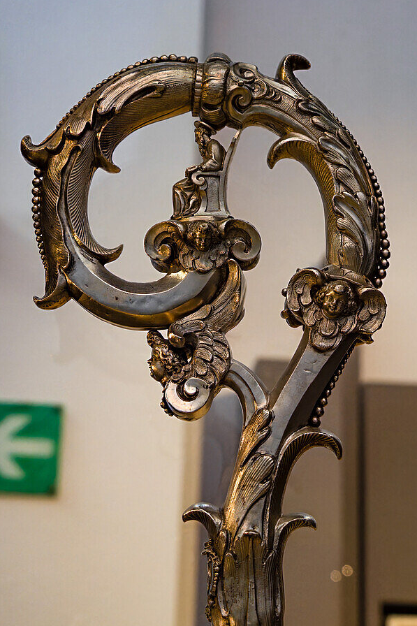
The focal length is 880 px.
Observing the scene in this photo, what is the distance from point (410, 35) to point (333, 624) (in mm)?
822

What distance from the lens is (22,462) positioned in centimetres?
106

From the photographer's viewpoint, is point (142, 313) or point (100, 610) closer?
point (142, 313)

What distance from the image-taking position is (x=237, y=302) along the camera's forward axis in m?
0.72

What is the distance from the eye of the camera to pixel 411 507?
3.66ft

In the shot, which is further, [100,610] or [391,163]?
[391,163]

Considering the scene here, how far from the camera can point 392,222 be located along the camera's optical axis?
1219mm

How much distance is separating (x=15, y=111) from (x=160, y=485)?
1.69ft

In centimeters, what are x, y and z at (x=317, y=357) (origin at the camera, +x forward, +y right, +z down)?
(72, 9, 4)

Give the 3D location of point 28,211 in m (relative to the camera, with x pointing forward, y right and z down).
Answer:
(1.12, -0.23, -0.13)

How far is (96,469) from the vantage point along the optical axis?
1.07 meters

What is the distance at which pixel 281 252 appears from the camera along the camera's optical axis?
120 centimetres

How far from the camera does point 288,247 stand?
1.20 m

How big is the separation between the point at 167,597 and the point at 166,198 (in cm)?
49

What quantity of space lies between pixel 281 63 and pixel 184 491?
54 cm

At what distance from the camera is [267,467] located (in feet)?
2.23

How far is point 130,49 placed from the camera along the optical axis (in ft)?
3.86

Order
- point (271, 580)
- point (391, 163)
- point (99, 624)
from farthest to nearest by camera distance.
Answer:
point (391, 163), point (99, 624), point (271, 580)

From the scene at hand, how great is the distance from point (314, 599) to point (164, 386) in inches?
20.3

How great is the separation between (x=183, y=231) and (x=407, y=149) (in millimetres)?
635

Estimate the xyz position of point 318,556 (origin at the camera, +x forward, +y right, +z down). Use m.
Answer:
(1.09, 0.13, 0.30)

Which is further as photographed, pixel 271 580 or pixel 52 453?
pixel 52 453

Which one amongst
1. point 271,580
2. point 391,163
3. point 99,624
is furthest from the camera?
point 391,163
